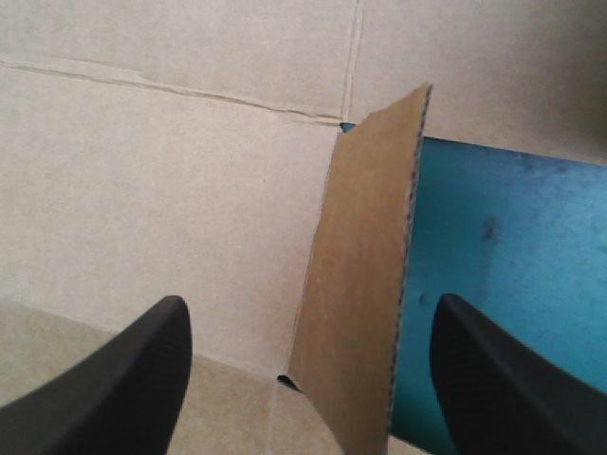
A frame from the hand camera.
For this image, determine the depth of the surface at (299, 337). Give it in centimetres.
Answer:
19.1
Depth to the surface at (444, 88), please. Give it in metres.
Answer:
0.174
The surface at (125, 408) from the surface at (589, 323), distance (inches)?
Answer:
6.5
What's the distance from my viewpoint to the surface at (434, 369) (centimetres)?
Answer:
11.7
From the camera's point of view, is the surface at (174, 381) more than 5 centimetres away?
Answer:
Yes
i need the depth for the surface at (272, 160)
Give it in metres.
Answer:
0.197
